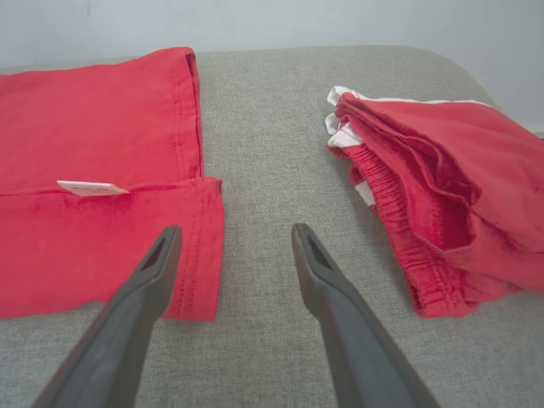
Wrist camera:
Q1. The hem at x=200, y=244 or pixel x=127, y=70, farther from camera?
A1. pixel x=127, y=70

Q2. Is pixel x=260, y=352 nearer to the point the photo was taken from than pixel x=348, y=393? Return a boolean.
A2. false

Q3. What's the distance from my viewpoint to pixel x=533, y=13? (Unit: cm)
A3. 47.5 centimeters

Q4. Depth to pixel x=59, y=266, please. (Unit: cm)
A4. 13.8 centimeters

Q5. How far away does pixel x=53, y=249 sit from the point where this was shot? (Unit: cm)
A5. 14.4 centimeters

